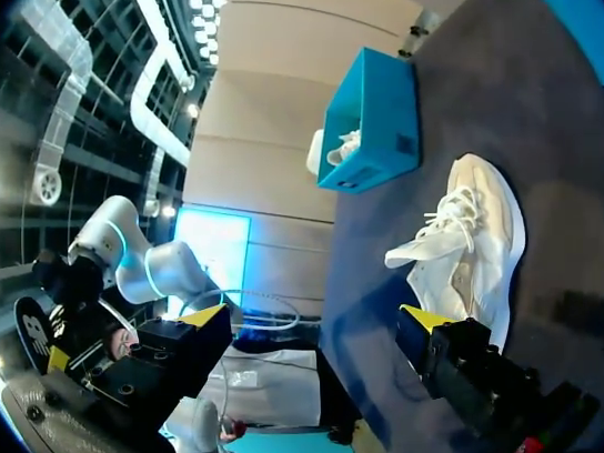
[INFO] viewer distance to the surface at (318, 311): 214 cm
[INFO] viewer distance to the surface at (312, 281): 212 cm
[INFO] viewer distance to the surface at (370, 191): 68 cm
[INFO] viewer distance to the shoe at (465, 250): 19 cm
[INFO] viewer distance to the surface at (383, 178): 55 cm
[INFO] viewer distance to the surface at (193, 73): 486 cm
